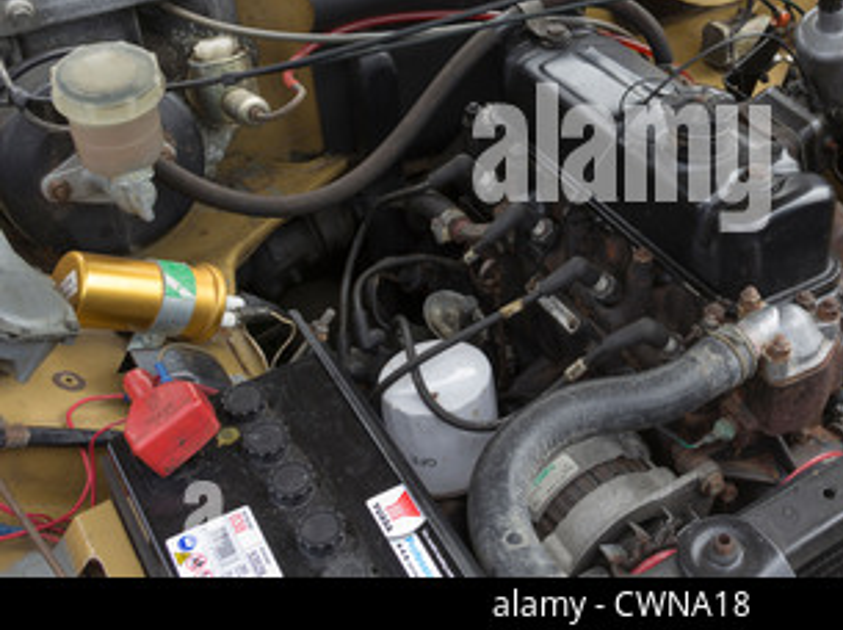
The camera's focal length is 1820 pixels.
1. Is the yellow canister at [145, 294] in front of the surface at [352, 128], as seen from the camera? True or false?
true
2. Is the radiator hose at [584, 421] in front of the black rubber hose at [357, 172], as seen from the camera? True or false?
true
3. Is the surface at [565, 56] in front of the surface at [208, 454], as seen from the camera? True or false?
false
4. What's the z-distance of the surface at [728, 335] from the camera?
about 4.8 feet
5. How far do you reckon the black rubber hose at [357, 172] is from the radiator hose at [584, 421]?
about 1.2 feet
